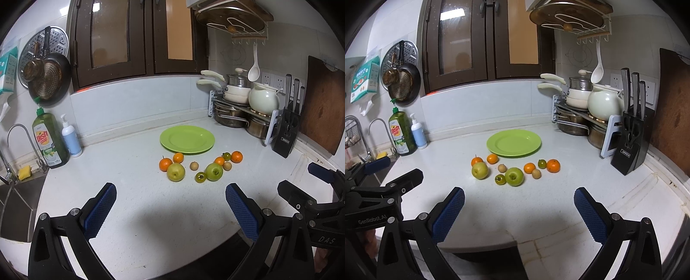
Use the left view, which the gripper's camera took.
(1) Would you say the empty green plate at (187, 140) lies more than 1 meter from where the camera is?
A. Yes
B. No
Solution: B.
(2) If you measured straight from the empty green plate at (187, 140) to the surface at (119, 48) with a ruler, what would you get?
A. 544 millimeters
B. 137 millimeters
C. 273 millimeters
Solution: A.
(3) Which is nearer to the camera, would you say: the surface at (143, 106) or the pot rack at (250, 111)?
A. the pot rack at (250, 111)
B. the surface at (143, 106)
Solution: A.
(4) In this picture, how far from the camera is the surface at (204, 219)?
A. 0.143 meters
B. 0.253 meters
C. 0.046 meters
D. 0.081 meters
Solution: B.
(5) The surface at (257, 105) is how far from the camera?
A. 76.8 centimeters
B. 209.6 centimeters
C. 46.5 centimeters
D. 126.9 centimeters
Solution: C.
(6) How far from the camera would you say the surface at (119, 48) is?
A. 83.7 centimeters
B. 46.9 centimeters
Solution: B.
